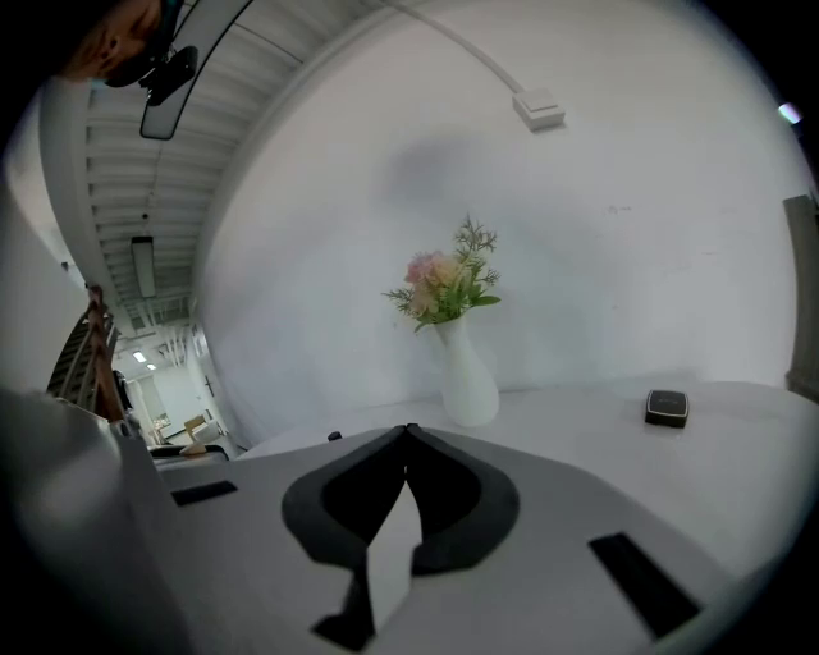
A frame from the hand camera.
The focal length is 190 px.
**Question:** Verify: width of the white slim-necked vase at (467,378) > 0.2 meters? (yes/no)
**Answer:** No.

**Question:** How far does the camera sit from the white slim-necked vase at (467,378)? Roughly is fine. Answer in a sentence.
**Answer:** From the viewpoint of this photo, the white slim-necked vase at (467,378) is 0.31 meters away.

